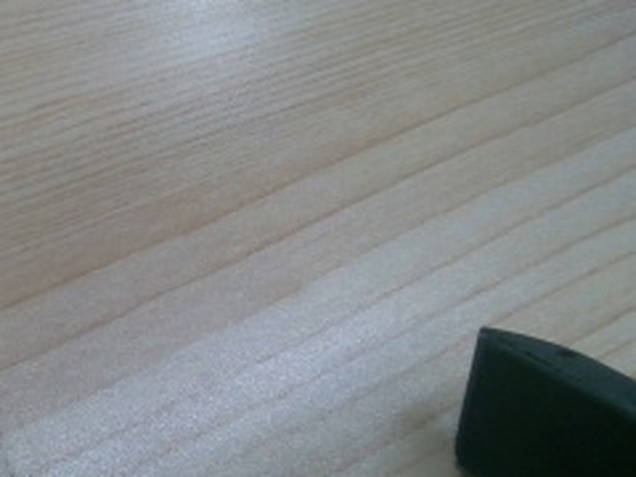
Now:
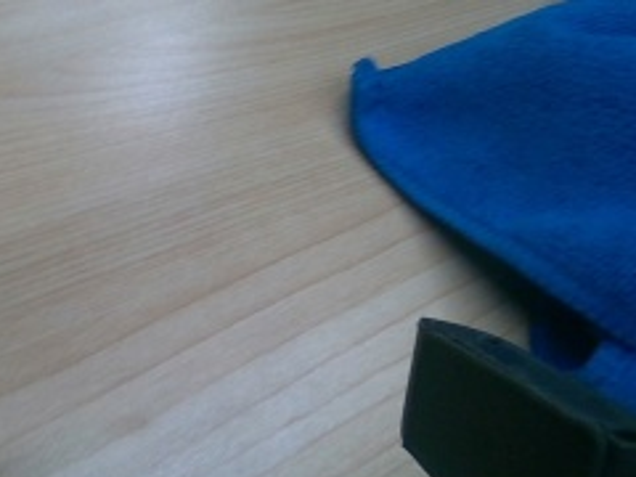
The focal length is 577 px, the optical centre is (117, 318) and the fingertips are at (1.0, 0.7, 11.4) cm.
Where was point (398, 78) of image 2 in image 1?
out of view
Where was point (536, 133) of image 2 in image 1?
out of view
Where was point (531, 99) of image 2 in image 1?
out of view
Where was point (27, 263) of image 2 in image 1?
[148, 112]
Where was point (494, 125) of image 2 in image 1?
out of view
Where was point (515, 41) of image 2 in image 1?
out of view
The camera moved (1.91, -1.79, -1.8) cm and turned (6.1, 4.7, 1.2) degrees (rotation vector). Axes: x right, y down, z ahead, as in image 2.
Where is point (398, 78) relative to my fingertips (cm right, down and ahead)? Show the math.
Same point in image 1: out of view, so can't triangulate
Depth by eye ≈ 18.9 cm
Right of the camera = (x - centre x) · depth / focal length = (398 - 117) · 18.9 / 577 = 9.2 cm
Down from the camera = (y - centre y) · depth / focal length = (78 - 318) · 18.9 / 577 = -7.9 cm
Offset = (right, down, depth) - fingertips = (9.2, -7.9, 18.9) - (1.0, 0.7, 11.4) = (8.2, -8.6, 7.5) cm
If I closed now, would that point be between the fingertips? no
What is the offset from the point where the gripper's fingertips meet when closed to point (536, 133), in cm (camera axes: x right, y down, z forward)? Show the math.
Same point in image 1: out of view, so can't triangulate
Depth by eye ≈ 16.4 cm
Right of the camera ≈ 12.1 cm
Down from the camera ≈ -5.3 cm
Offset = (right, down, depth) - fingertips = (12.1, -5.3, 16.4) - (1.0, 0.7, 11.4) = (11.1, -6.0, 5.0) cm
If I closed now, would that point be between the fingertips? no
